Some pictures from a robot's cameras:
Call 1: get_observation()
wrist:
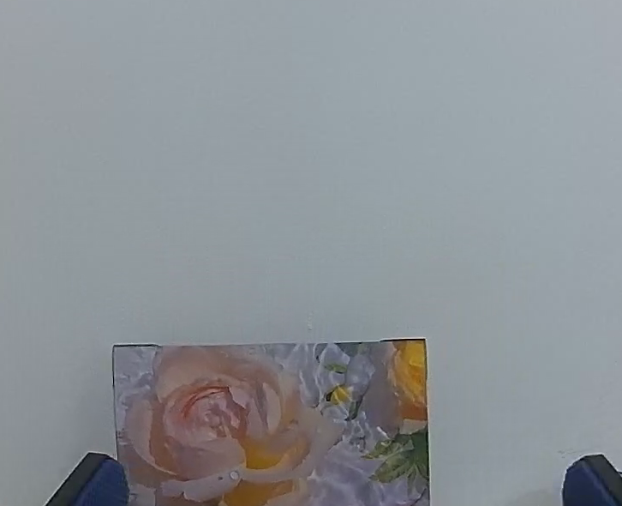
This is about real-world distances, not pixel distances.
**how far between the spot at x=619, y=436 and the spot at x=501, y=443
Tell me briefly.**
roughly 21.6 centimetres

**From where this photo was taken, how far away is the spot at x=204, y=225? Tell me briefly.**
It's about 50.2 centimetres away.

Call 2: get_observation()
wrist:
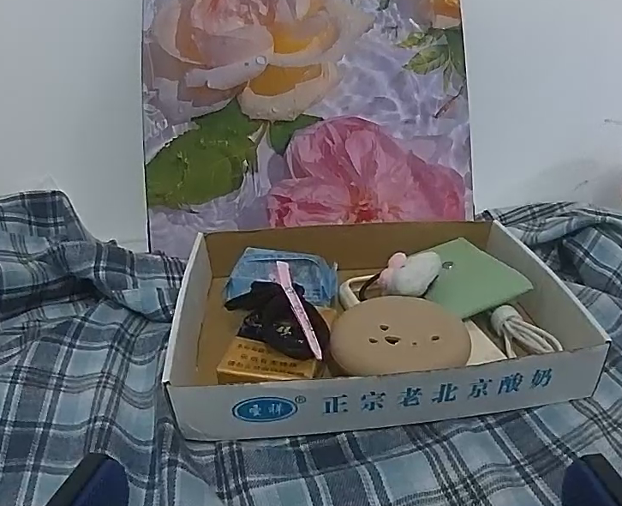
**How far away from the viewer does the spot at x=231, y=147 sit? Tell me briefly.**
Maybe 45.9 centimetres.

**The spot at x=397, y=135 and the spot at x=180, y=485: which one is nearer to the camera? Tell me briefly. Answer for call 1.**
The nearer one is the spot at x=180, y=485.

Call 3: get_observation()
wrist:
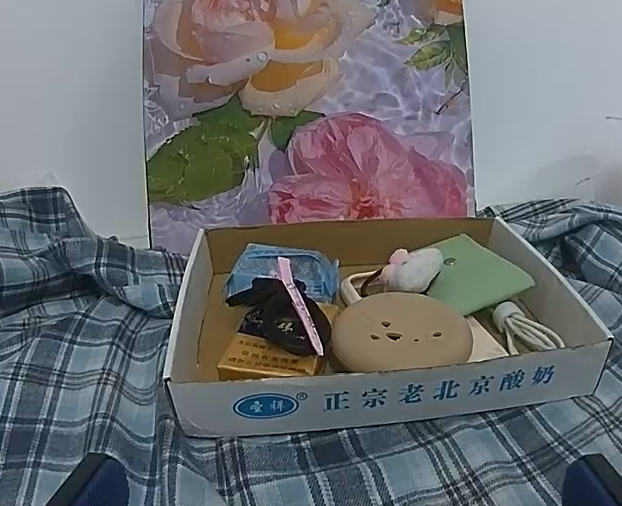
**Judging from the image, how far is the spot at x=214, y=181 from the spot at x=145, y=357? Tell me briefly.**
It's about 18.6 centimetres.

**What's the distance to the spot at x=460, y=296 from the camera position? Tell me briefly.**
33.8 centimetres.

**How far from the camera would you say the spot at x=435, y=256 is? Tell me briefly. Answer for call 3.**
Looks like 34.4 centimetres.

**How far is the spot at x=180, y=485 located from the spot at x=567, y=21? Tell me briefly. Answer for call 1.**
~71.5 centimetres

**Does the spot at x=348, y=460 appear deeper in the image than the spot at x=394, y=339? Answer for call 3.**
no

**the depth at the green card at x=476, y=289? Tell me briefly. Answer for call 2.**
34.5 centimetres, roughly.

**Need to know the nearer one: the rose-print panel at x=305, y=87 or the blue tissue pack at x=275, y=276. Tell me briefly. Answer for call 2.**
That's the blue tissue pack.

